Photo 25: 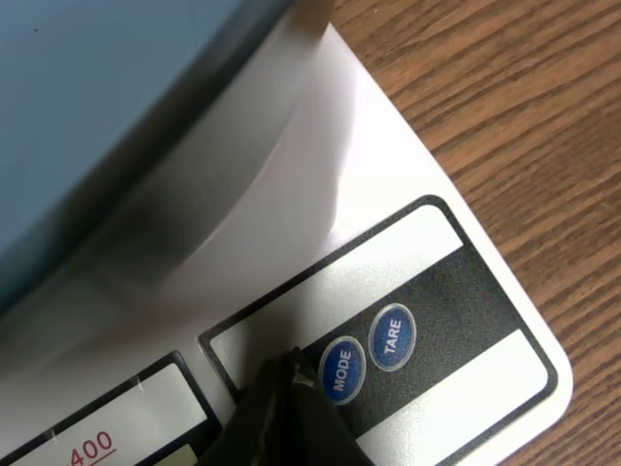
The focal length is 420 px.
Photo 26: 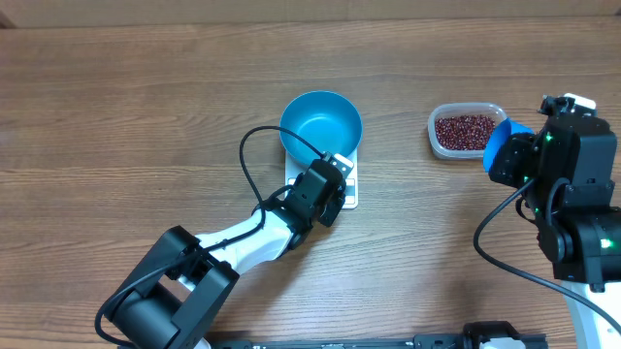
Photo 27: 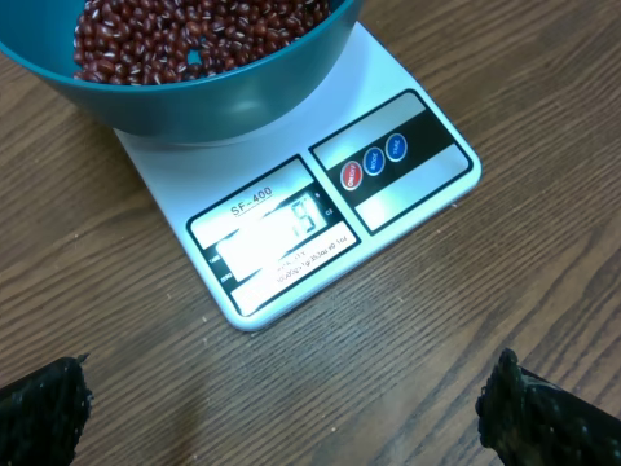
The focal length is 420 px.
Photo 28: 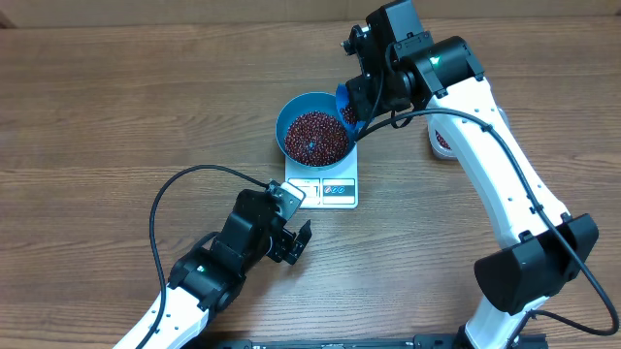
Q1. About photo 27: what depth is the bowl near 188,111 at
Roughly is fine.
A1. 0.15 m

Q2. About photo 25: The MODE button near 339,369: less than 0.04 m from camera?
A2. no

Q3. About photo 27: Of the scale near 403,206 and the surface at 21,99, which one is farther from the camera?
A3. the surface at 21,99

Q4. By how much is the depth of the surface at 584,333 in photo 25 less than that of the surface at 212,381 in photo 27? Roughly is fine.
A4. 0.08 m

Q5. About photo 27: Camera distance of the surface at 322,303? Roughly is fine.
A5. 0.21 m

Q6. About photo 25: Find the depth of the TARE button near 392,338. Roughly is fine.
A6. 0.10 m

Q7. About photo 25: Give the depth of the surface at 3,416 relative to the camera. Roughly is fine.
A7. 0.10 m

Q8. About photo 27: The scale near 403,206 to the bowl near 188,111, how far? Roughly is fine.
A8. 0.11 m

